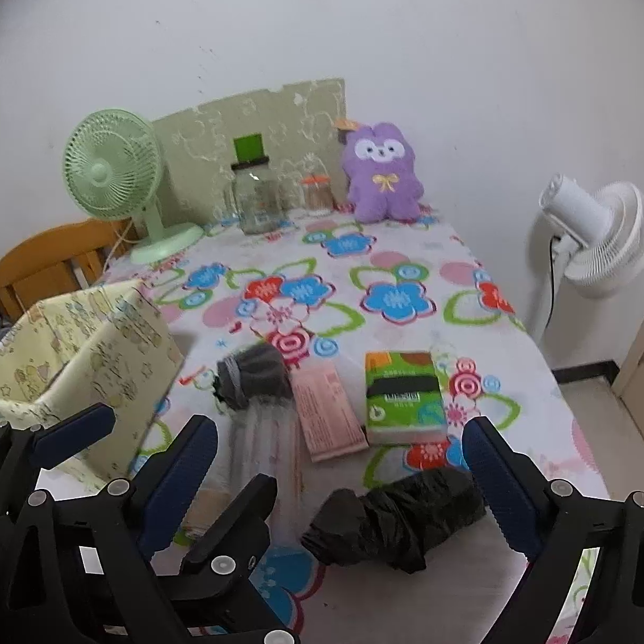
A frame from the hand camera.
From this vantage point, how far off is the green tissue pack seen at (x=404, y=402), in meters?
0.205 meters

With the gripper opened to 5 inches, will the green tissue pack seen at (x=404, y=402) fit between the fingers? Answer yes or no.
yes

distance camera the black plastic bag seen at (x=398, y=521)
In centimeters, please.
13.7 centimeters

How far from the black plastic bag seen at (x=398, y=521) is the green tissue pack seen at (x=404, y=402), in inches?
3.3 inches

